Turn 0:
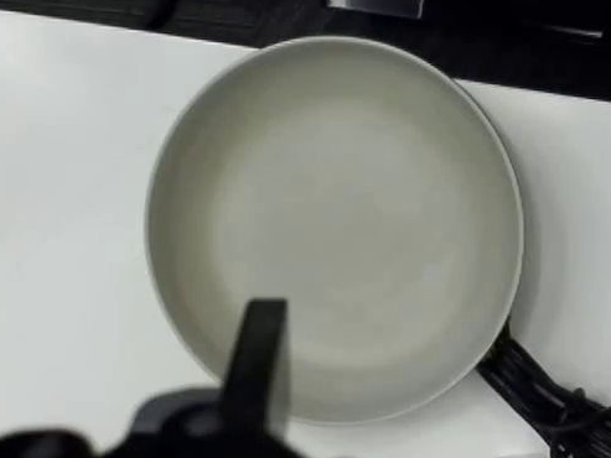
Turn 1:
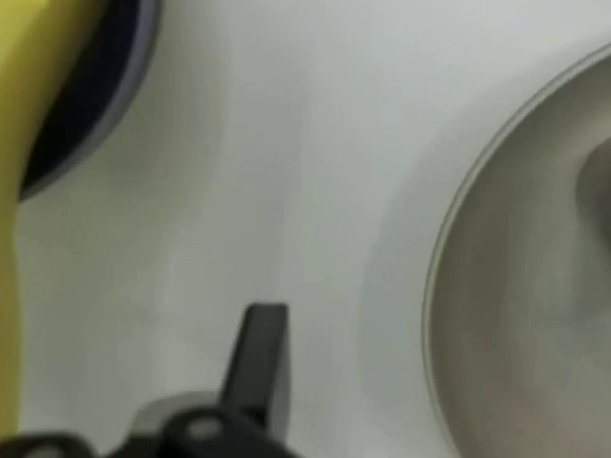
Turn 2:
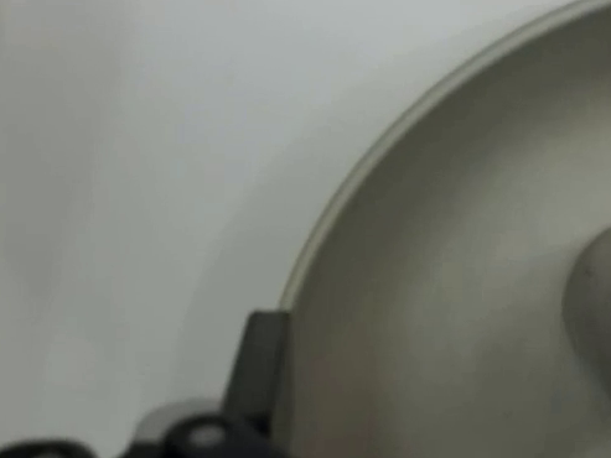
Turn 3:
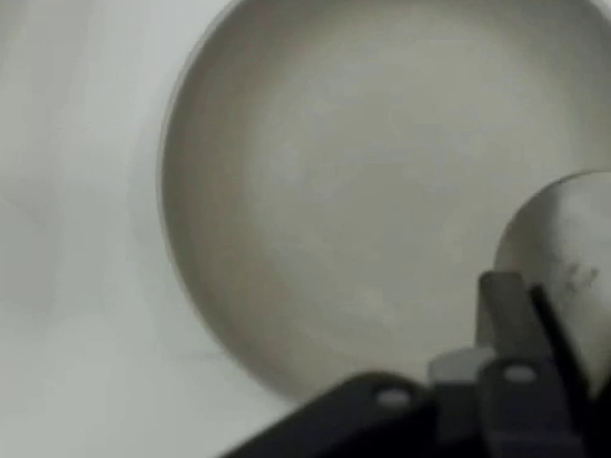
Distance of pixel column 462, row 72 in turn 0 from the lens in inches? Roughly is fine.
50 in
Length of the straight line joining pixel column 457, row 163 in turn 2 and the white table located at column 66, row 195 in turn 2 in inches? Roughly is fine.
4 in
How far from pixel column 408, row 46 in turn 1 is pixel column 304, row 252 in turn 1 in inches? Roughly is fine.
3 in
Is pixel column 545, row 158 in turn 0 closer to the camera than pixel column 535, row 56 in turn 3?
nope
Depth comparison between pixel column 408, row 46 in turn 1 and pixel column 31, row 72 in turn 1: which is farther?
pixel column 408, row 46 in turn 1
